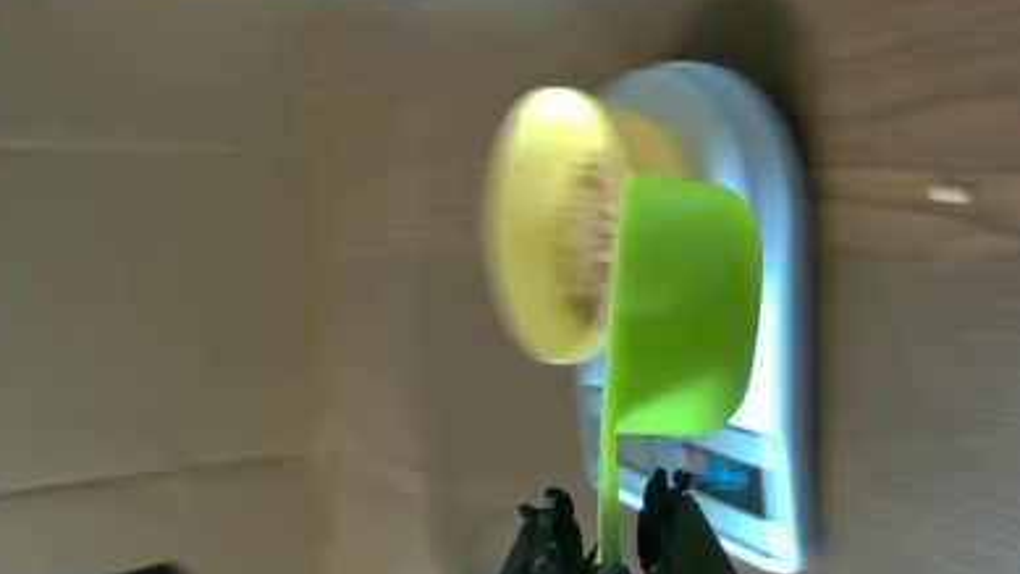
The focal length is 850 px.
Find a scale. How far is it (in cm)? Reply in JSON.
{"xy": [698, 100], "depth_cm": 35.7}
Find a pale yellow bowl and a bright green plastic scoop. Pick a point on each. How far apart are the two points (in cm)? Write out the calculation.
Pale yellow bowl: at (565, 132), depth ≈ 40.1 cm
Bright green plastic scoop: at (688, 237), depth ≈ 12.2 cm
Difference in the image plane ≈ 6.5 cm
Depth difference = 40.1 − 12.2 = 27.9 cm
Distance = √(difference in the image plane² + depth difference²) = √(6.5² + 27.9²) = 28.6 cm
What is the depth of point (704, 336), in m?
0.120
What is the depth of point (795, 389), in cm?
34.6
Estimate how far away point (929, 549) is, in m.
0.308
